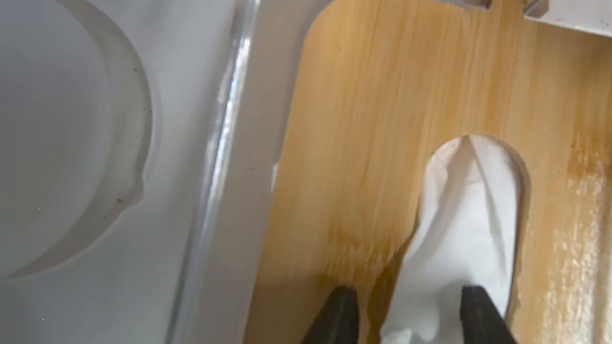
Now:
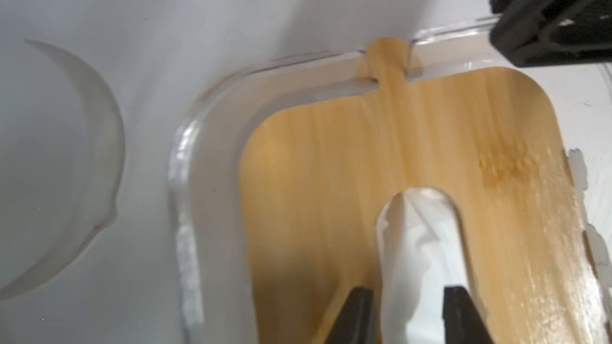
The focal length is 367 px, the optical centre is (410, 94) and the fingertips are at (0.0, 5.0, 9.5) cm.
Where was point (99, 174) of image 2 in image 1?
[123, 146]
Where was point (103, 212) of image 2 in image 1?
[127, 185]
